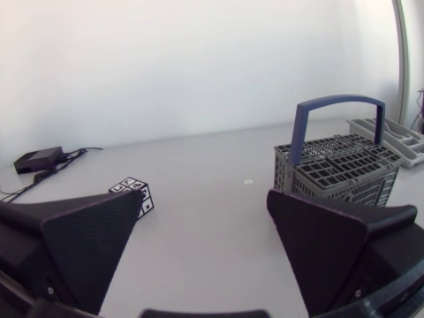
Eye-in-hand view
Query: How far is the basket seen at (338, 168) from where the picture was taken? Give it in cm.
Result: 25.4 centimeters.
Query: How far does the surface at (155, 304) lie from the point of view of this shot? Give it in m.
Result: 0.207 meters.
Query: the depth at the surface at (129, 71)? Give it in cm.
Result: 65.6 centimeters.
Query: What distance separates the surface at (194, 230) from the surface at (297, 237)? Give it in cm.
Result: 28.5 centimeters.
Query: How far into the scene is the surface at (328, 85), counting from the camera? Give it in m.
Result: 0.805 meters.
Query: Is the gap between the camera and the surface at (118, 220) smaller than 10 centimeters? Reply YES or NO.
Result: YES.
